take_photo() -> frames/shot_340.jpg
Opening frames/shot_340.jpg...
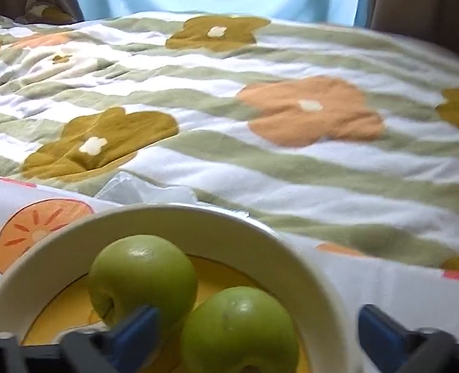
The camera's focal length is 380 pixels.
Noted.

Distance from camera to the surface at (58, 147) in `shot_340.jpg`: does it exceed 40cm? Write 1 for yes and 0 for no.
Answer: 1
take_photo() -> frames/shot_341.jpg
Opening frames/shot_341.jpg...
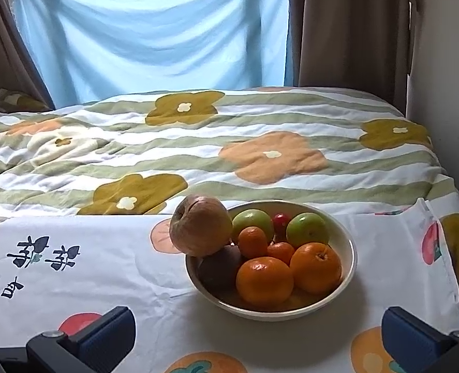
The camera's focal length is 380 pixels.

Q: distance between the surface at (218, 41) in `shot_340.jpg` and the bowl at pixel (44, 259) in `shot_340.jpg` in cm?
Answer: 91.5cm.
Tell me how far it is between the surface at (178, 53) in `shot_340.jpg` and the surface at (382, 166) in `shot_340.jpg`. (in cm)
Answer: 63.6cm.
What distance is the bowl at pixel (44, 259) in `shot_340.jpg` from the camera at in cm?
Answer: 21.2cm.
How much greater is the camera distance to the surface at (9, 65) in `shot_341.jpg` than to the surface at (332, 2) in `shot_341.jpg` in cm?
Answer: 25.2cm.
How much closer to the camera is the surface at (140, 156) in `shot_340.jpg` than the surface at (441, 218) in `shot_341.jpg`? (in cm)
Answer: 13.9cm.
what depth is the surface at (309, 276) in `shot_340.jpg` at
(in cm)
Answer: 19.0cm.
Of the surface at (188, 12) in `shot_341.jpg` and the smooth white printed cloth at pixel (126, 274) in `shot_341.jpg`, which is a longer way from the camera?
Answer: The surface at (188, 12) in `shot_341.jpg`.
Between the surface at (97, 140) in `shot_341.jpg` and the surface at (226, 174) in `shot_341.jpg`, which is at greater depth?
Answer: The surface at (97, 140) in `shot_341.jpg`.
